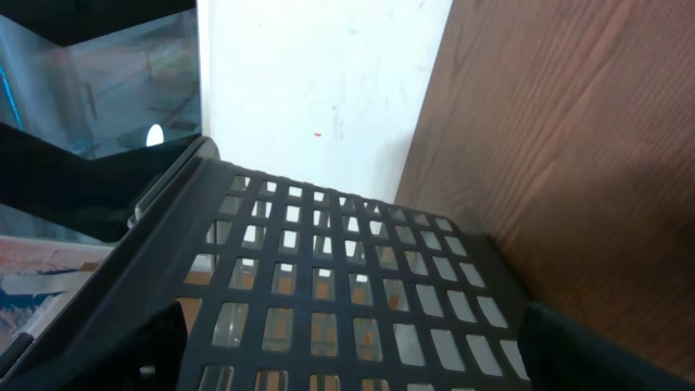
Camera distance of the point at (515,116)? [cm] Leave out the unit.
29.0
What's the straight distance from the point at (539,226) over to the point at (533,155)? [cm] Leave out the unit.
5.3
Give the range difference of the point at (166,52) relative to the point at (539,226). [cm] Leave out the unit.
44.7
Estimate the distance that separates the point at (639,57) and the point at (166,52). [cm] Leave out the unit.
75.9
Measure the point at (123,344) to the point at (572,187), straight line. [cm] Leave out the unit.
23.6
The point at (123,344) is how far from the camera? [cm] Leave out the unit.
7.1
